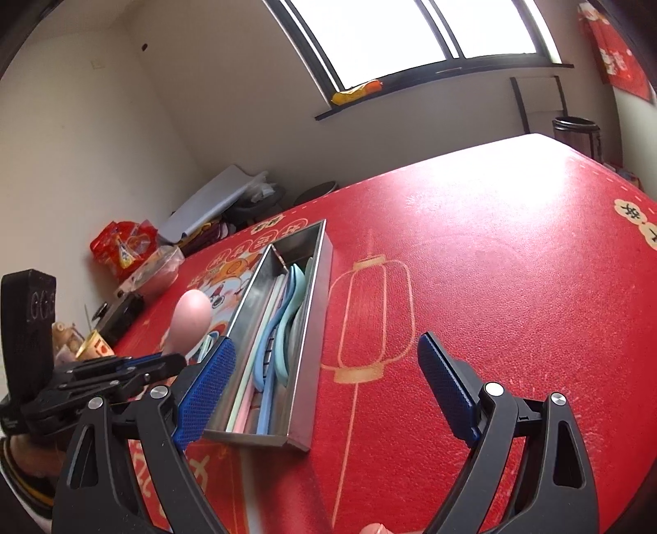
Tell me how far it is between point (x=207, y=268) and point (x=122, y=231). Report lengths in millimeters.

555 millimeters or so.

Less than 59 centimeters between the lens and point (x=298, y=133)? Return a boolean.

False

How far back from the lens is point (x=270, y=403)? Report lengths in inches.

7.4 inches, roughly.

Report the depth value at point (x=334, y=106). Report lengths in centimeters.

104.6 centimeters, roughly.

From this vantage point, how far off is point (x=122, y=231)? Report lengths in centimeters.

75.1 centimeters from the camera.

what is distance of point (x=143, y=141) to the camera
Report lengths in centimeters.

It's about 95.7 centimeters away.

